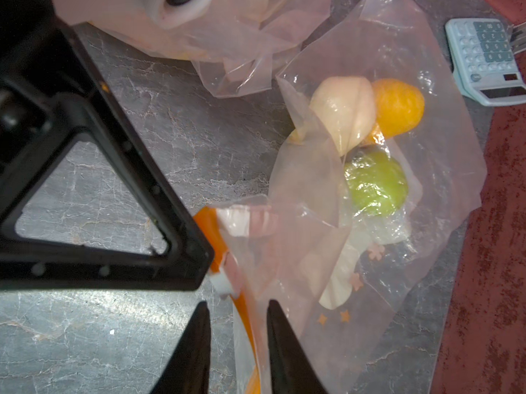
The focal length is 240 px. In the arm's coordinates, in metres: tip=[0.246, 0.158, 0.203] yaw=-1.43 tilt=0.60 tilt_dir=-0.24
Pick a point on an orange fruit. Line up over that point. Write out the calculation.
Orange fruit: at (398, 105)
Going straight down, the gripper lands at: (198, 240)
Gap right in the image ≈ 0.226 m
Gap up in the image ≈ 0.149 m
Image right, in the arm's axes = (cos(yaw), sin(yaw)) = (cos(-1.43), sin(-1.43)) = (0.140, -0.990)
Image up, in the arm's axes = (-sin(yaw), cos(yaw)) = (0.990, 0.140)
Move = gap right · image right + gap up · image up = 0.226 · (0.140, -0.990) + 0.149 · (0.990, 0.140) = (0.179, -0.203) m
Goal = tip + move = (0.246, 0.158) + (0.179, -0.203) = (0.425, -0.045) m
Length of the move = √(0.179² + (-0.203)²) = 0.271 m
Already lined up (within 0.02 m)? 0.271 ≥ 0.02, so no
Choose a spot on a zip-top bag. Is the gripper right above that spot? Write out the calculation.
Zip-top bag: at (428, 228)
Going straight down, the gripper lands at: (198, 240)
Gap right in the image ≈ 0.350 m
Gap up in the image ≈ 0.005 m
Image right, in the arm's axes = (cos(yaw), sin(yaw)) = (cos(-1.43), sin(-1.43)) = (0.140, -0.990)
Image up, in the arm's axes = (-sin(yaw), cos(yaw)) = (0.990, 0.140)
Move = gap right · image right + gap up · image up = 0.350 · (0.140, -0.990) + 0.005 · (0.990, 0.140) = (0.054, -0.346) m
Goal = tip + move = (0.246, 0.158) + (0.054, -0.346) = (0.300, -0.188) m
Length of the move = √(0.054² + (-0.346)²) = 0.350 m
Lined up (within 0.02 m)? 0.350 ≥ 0.02, so no
